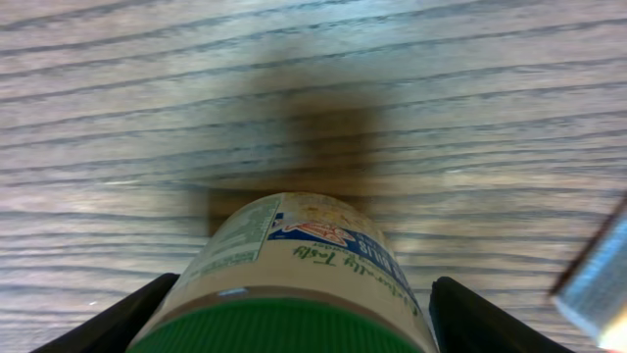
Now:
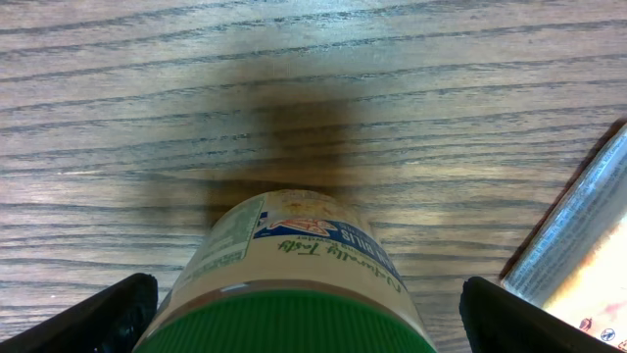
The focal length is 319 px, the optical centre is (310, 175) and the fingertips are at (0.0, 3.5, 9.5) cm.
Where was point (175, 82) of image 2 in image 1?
[210, 92]
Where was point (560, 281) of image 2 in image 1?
[623, 300]
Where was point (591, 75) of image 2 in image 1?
out of view
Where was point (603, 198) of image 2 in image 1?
out of view
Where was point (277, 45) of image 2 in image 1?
[313, 52]
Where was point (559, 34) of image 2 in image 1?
[619, 31]
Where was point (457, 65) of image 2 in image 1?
[502, 67]
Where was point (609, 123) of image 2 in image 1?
out of view
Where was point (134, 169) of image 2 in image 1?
[170, 179]
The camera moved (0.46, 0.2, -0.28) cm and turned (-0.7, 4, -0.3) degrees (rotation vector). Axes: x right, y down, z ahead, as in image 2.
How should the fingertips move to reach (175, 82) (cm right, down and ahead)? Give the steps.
In image 1: (210, 92)
Lens distortion: small, but the parallax is too slight for a reliable depth
Estimated depth ≈ 10.3 cm
Right of the camera = (x − centre x) × depth / focal length = (175 − 310) × 10.3 / 319 = -4.4 cm
Down from the camera = (y − centre y) × depth / focal length = (82 − 175) × 10.3 / 319 = -3.0 cm
Offset = (right, down, depth) − fingertips = (-4.4, -3.0, 10.3) − (0.0, 3.5, 9.5) = (-4.4, -6.5, 0.8) cm
If I closed now, would that point be between the fingertips? no
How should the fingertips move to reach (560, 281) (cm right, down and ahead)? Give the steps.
In image 1: (623, 300)
Lens distortion: small
Corrected for the turn = (623, 300) rotated by (0.7, -4, 0.3) degrees = (580, 289)
Disparity in x = 580 − 560 = 20 px
Pixels from centre = 580 − 310 = 270 px
Depth = (focal length × move right − pixels from centre × move ahead) / disparity = (319 × 0.46 − 270 × (-0.28)) / 20 = (146.74 − (-75.6)) / 20 = 222.34 / 20 = 11.1 cm
Right of the camera = (x − centre x) × depth / focal length = (560 − 310) × 11.1 / 319 = 8.7 cm
Down from the camera = (y − centre y) × depth / focal length = (281 − 175) × 11.1 / 319 = 3.7 cm
Offset = (right, down, depth) − fingertips = (8.7, 3.7, 11.1) − (0.0, 3.5, 9.5) = (8.7, 0.2, 1.6) cm
If I closed now, would that point be between the fingertips? no
